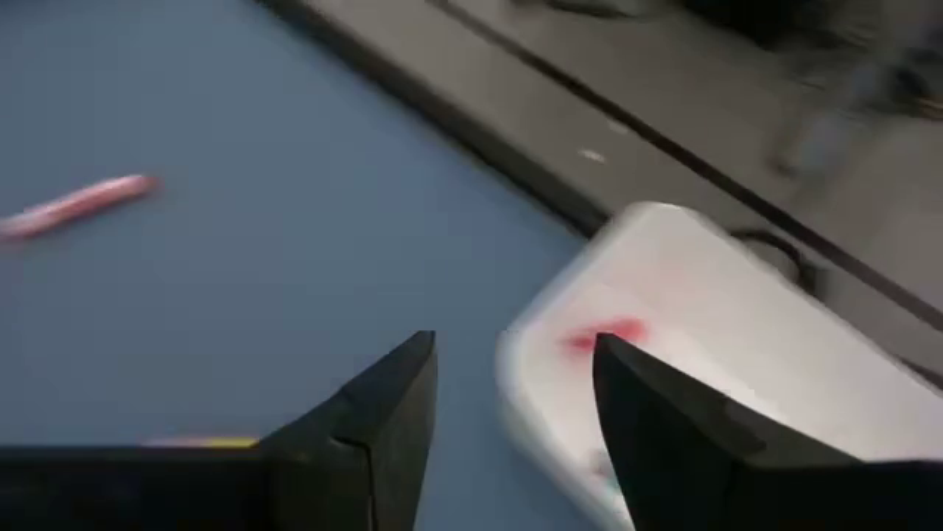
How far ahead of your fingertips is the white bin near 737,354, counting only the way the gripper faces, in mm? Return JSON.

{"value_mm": 142}

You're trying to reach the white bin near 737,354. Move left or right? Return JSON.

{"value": "right"}

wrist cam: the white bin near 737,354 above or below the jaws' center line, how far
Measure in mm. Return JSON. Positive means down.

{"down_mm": 87}

